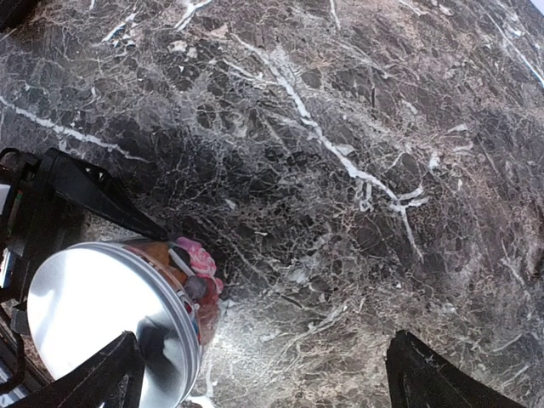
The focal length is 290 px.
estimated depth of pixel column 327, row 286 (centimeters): 19.9
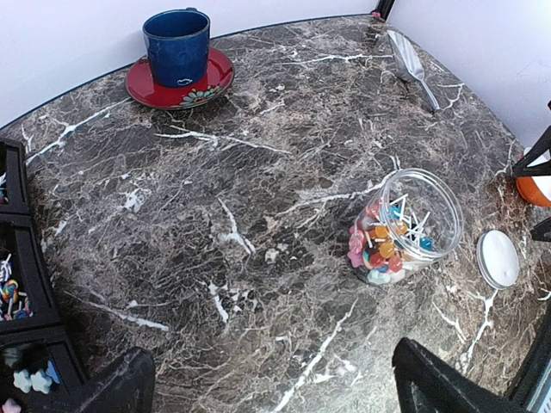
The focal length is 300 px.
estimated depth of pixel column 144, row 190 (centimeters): 30.6
